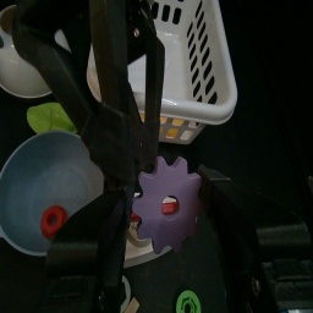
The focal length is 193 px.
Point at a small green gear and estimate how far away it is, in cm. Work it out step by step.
Position in the image: (185, 301)
Opposite edges: (176, 301), (199, 301)
Size in the image = 199 - 176 = 23 px
Real size ≈ 3.1 cm
Distance = focal length * real size / size in the image = 193 * 3.1 / 23 = 26.0 cm
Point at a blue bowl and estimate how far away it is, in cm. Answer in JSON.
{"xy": [49, 183], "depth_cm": 27.0}
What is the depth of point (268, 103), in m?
0.449
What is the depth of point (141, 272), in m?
0.259
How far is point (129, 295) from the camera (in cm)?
24.0
